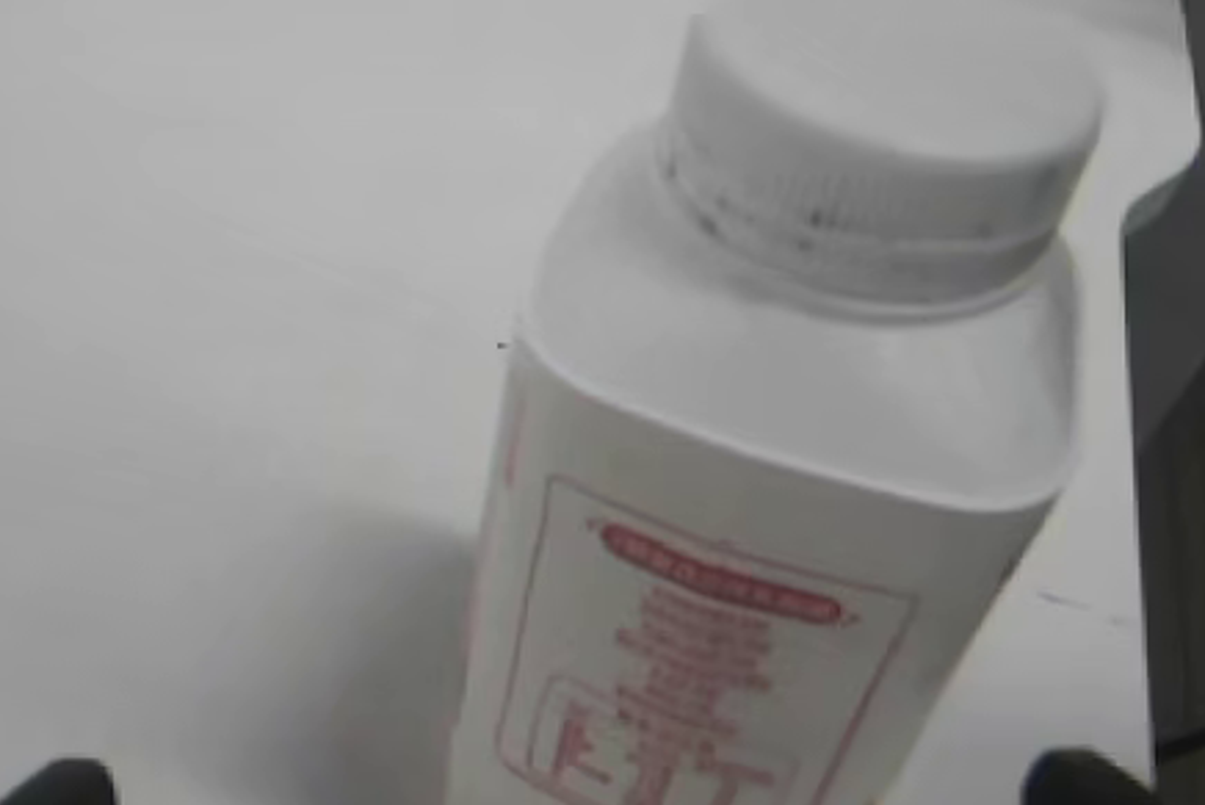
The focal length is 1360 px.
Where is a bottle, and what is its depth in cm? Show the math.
Position in the image: (783, 457)
Endpoints: (520, 328), (1018, 556)
Size in the image = sqrt((1018 - 520)**2 + (556 - 328)**2) = 548 px
Physical size ~ 5.0 cm
Depth = focal length * physical size / size in the image = 1360 * 5.0 / 548 = 12.4 cm
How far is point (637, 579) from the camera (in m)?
0.135
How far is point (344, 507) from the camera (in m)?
0.222
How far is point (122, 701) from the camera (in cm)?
19.2
